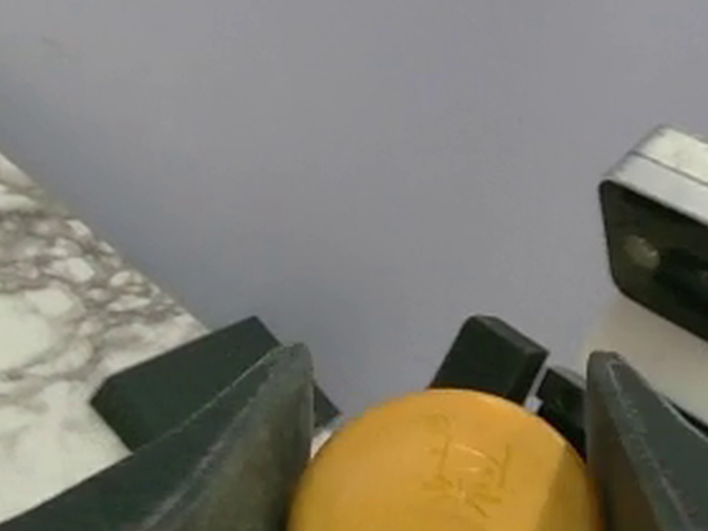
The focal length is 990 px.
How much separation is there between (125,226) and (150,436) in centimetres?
22.5

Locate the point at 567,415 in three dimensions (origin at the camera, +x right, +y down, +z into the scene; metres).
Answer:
(0.052, 0.036, 0.236)

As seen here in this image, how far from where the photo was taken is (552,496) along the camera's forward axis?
0.397 ft

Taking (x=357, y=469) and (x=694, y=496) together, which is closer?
(x=694, y=496)

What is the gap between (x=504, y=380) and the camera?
22.7 cm

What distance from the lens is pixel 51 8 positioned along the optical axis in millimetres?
752

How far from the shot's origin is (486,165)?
69.2cm

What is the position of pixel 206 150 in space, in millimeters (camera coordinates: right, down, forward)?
(-107, -85, 754)

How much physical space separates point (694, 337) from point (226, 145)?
564mm

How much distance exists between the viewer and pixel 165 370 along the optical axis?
2.183 feet

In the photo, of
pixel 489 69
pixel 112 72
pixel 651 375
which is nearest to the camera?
pixel 651 375

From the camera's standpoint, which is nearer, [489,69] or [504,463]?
[504,463]

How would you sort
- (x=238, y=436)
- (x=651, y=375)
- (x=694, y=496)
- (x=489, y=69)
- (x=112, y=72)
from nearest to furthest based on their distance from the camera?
(x=694, y=496)
(x=238, y=436)
(x=651, y=375)
(x=489, y=69)
(x=112, y=72)

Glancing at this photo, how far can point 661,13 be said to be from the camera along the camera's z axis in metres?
0.62

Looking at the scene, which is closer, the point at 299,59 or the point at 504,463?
the point at 504,463

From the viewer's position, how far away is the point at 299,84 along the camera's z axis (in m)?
0.71

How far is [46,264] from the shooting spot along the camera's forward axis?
0.71 metres

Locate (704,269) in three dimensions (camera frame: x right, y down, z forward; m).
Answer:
(0.075, 0.001, 0.205)

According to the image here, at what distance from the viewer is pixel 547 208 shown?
68.9 centimetres

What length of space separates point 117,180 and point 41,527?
2.362ft

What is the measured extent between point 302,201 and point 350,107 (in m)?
0.08

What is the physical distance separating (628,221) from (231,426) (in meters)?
0.13

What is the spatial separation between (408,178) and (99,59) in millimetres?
245
